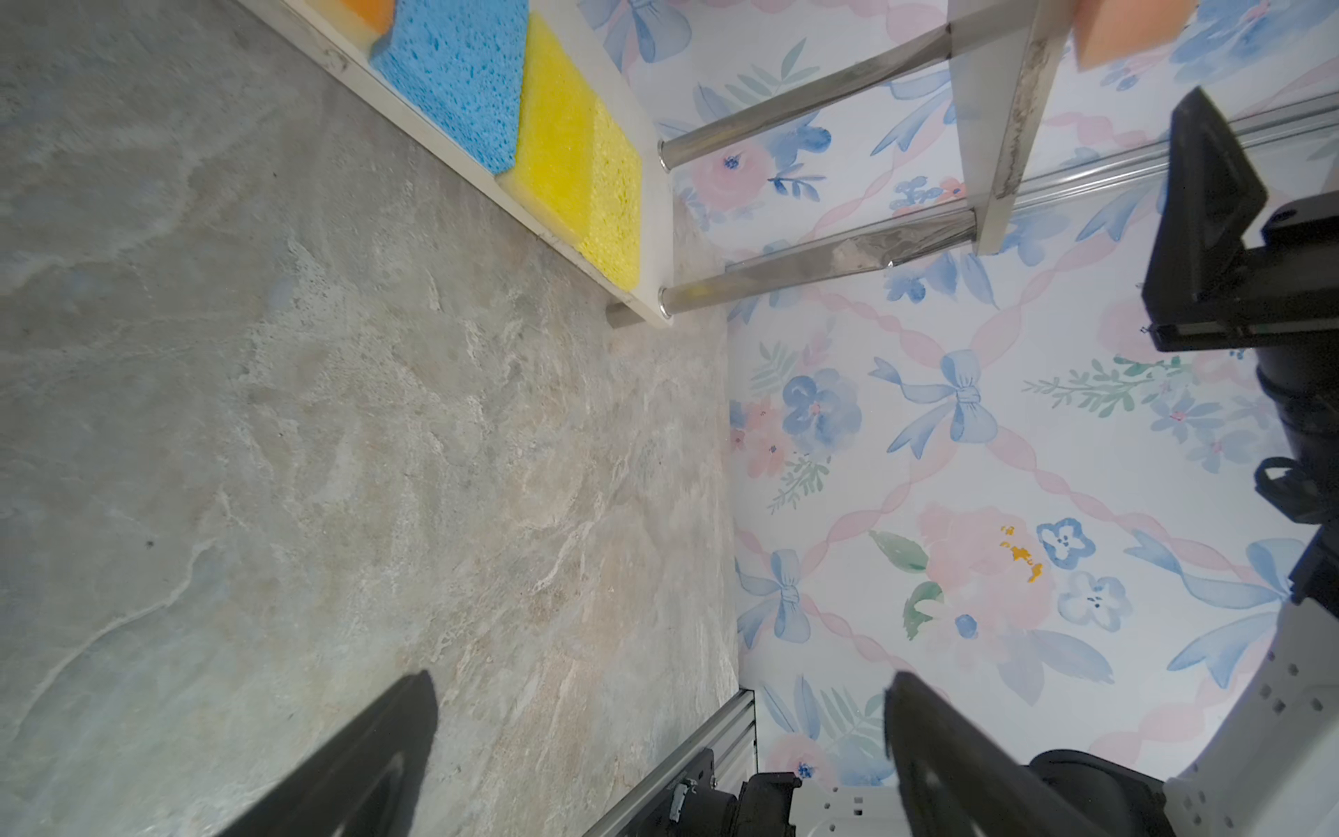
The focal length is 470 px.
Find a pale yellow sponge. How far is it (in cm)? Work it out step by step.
Position in the image: (611, 245)
Edges: (608, 278), (611, 117)
Size in pixels = √((611 - 608)² + (278 - 117)²) = 161 px
Actual size ≈ 12.3 cm
Distance from the camera = focal length · actual size / size in pixels = 470 · 12.3 / 161 = 35.9 cm
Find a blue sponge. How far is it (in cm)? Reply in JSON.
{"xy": [448, 56], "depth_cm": 24.0}
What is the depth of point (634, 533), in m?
0.52
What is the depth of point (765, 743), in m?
0.79
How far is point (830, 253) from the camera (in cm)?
40.8
